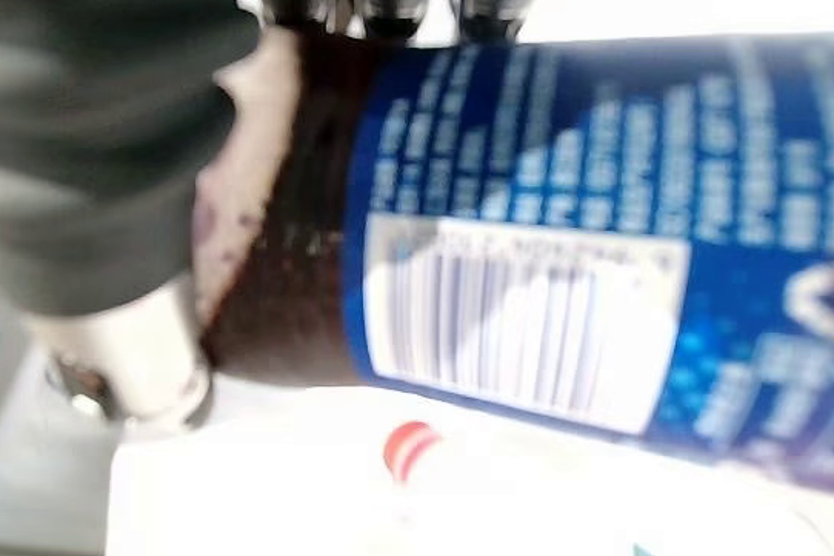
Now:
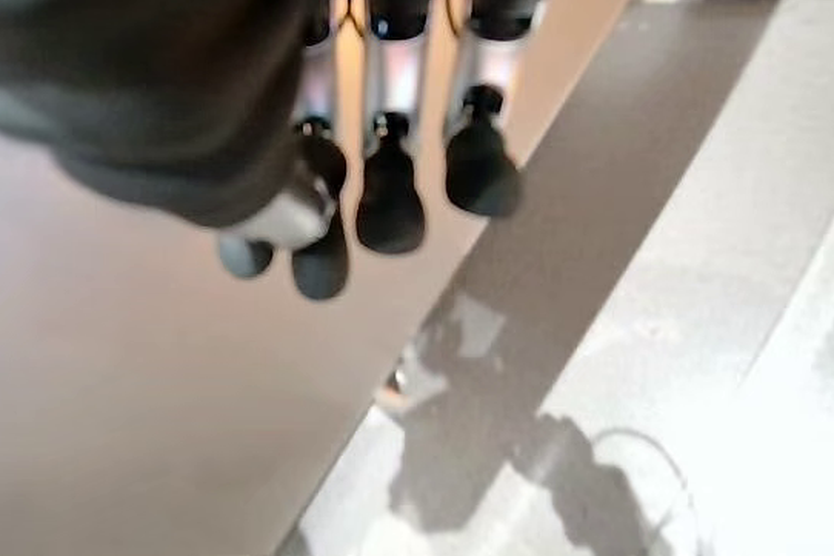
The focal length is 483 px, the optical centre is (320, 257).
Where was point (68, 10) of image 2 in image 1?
on the gripper
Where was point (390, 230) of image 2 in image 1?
moved
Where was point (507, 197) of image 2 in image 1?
moved
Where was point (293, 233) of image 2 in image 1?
moved
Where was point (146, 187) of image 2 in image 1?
on the gripper
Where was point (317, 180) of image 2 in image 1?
on the gripper
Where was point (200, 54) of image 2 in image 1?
on the gripper
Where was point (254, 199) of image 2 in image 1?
on the gripper
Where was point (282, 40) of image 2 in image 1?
on the gripper
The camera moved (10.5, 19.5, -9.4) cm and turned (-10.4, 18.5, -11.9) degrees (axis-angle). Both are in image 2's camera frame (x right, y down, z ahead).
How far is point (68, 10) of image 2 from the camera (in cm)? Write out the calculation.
In image 1: it moves with the camera, so can't triangulate
Depth by eye ≈ 4.1 cm
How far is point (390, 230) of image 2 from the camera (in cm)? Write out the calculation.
In image 1: it moved, so can't triangulate
Depth by eye ≈ 11.9 cm
